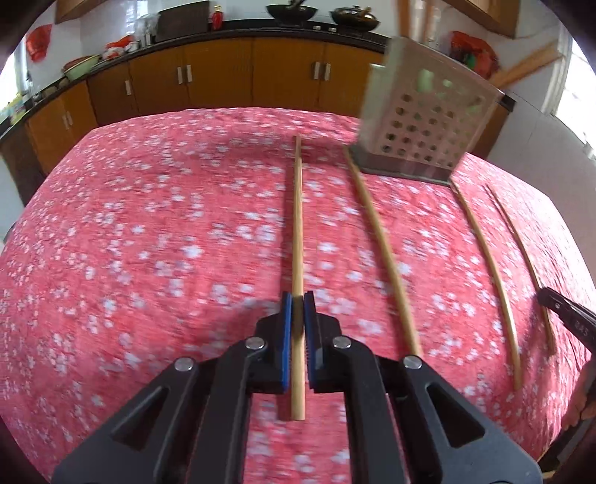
Input: The wooden chopstick near (x=297, y=223) is how far from the camera?
a) 16.4 cm
b) 32.0 cm
Output: a
Input: Give an estimate of the distance between the wooden chopstick near (x=297, y=223) and point (x=320, y=349).
a) 10.2 cm
b) 4.9 cm
Output: a
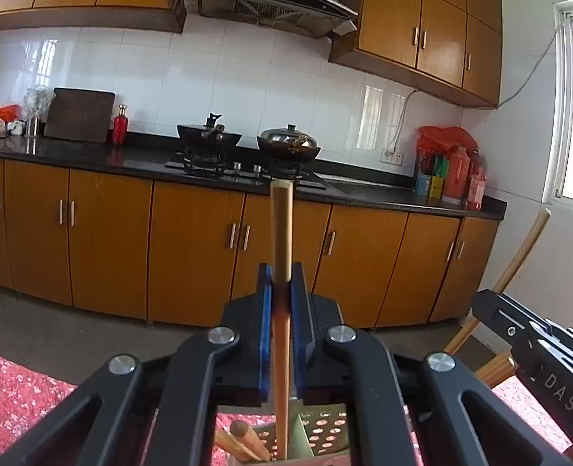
Input: Point (x=402, y=15) is how far from the camera?
a) 643.6 cm
b) 135.8 cm
c) 295.6 cm
d) 62.4 cm
Output: b
Input: Give an estimate of the distance between point (x=210, y=199) and the wooden chopstick near (x=282, y=251).
a) 120.1 cm
b) 230.3 cm
Output: a
